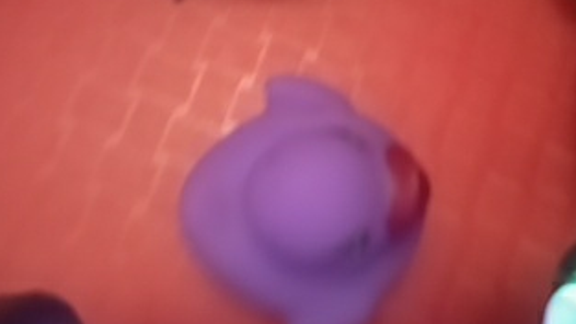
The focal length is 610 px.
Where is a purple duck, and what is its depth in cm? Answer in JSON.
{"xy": [306, 205], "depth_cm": 7.4}
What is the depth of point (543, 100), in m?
0.10
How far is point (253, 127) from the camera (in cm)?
8.4
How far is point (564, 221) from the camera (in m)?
0.10
